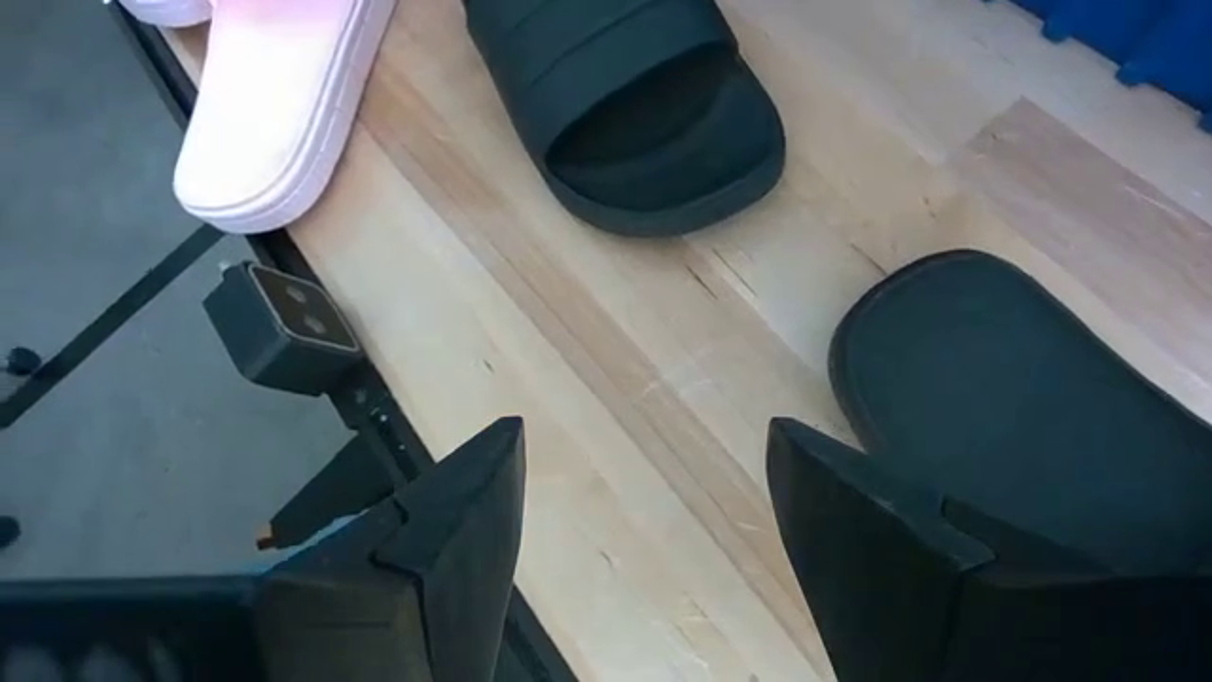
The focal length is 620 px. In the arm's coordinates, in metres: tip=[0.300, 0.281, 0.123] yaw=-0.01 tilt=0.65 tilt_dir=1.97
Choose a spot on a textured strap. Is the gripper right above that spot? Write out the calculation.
Textured strap: pixel (565, 48)
Spot straight below the gripper: (734, 465)
Gap right in the image ≈ -0.050 m
Gap up in the image ≈ 0.152 m
Image right, in the arm's axes = (cos(yaw), sin(yaw)) = (cos(-0.01), sin(-0.01)) = (1.000, -0.010)
Image up, in the arm's axes = (-sin(yaw), cos(yaw)) = (0.010, 1.000)
Move = gap right × image right + gap up × image up = -0.050 × (1.000, -0.010) + 0.152 × (0.010, 1.000) = (-0.048, 0.152) m
New position = tip + move = (0.300, 0.281) + (-0.048, 0.152) = (0.252, 0.433) m
Distance to move = √((-0.048)² + 0.152²) = 0.159 m
Lined up (within 0.02 m)? 0.159 ≥ 0.02, so no
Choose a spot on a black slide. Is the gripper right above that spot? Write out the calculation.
Black slide: pixel (637, 101)
Spot straight below the gripper: (734, 465)
Gap right in the image ≈ -0.026 m
Gap up in the image ≈ 0.135 m
Image right, in the arm's axes = (cos(yaw), sin(yaw)) = (cos(-0.01), sin(-0.01)) = (1.000, -0.010)
Image up, in the arm's axes = (-sin(yaw), cos(yaw)) = (0.010, 1.000)
Move = gap right × image right + gap up × image up = -0.026 × (1.000, -0.010) + 0.135 × (0.010, 1.000) = (-0.025, 0.135) m
New position = tip + move = (0.300, 0.281) + (-0.025, 0.135) = (0.275, 0.416) m
Distance to move = √((-0.025)² + 0.135²) = 0.137 m
Lined up (within 0.02 m)? 0.137 ≥ 0.02, so no
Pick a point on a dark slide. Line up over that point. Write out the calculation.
Dark slide: pixel (998, 408)
Spot straight below the gripper: (734, 465)
Gap right in the image ≈ 0.084 m
Gap up in the image ≈ 0.016 m
Image right, in the arm's axes = (cos(yaw), sin(yaw)) = (cos(-0.01), sin(-0.01)) = (1.000, -0.010)
Image up, in the arm's axes = (-sin(yaw), cos(yaw)) = (0.010, 1.000)
Move = gap right × image right + gap up × image up = 0.084 × (1.000, -0.010) + 0.016 × (0.010, 1.000) = (0.084, 0.015) m
New position = tip + move = (0.300, 0.281) + (0.084, 0.015) = (0.384, 0.296) m
Distance to move = √(0.084² + 0.015²) = 0.085 m
Already lined up (within 0.02 m)? 0.085 ≥ 0.02, so no
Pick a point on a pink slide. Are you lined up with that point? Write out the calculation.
Pink slide: pixel (292, 50)
Spot straight below the gripper: (734, 465)
Gap right in the image ≈ -0.200 m
Gap up in the image ≈ 0.201 m
Image right, in the arm's axes = (cos(yaw), sin(yaw)) = (cos(-0.01), sin(-0.01)) = (1.000, -0.010)
Image up, in the arm's axes = (-sin(yaw), cos(yaw)) = (0.010, 1.000)
Move = gap right × image right + gap up × image up = -0.200 × (1.000, -0.010) + 0.201 × (0.010, 1.000) = (-0.198, 0.203) m
New position = tip + move = (0.300, 0.281) + (-0.198, 0.203) = (0.102, 0.484) m
Distance to move = √((-0.198)² + 0.203²) = 0.284 m
Lined up (within 0.02 m)? 0.284 ≥ 0.02, so no
